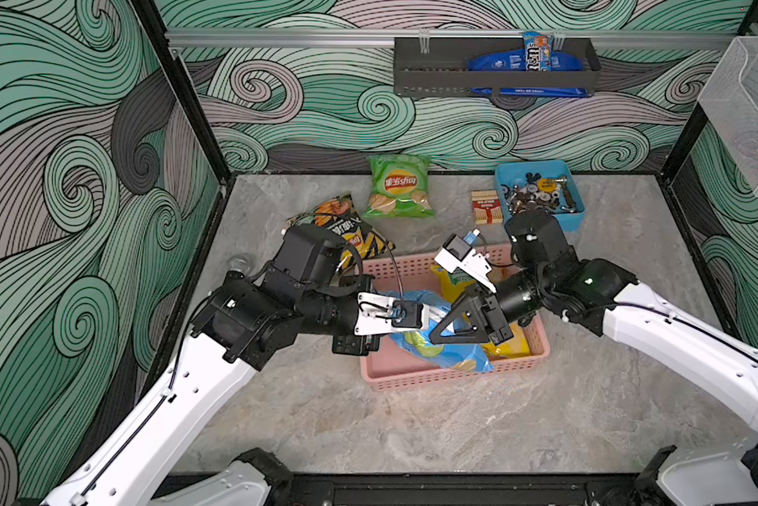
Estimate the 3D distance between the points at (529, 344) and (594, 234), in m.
0.344
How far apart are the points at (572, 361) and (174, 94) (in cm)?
102.6
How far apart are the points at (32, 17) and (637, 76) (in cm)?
111.3
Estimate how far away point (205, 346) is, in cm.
44.7
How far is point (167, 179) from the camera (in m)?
1.021
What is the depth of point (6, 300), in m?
0.628
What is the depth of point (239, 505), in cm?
58.9
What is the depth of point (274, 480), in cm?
63.8
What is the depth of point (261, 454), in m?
0.683
